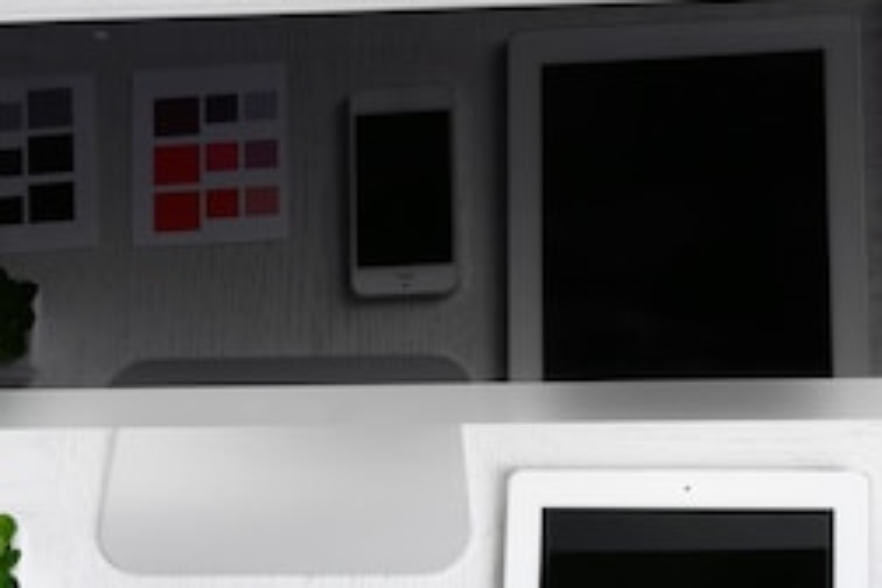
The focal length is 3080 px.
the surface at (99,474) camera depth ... 1.6m.
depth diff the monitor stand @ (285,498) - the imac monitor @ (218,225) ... 0.2m.
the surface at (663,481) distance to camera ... 1.5m.
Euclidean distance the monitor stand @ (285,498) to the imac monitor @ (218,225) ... 0.2m.
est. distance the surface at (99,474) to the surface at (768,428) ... 0.3m.
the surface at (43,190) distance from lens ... 1.3m.
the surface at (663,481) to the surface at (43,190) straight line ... 0.4m.
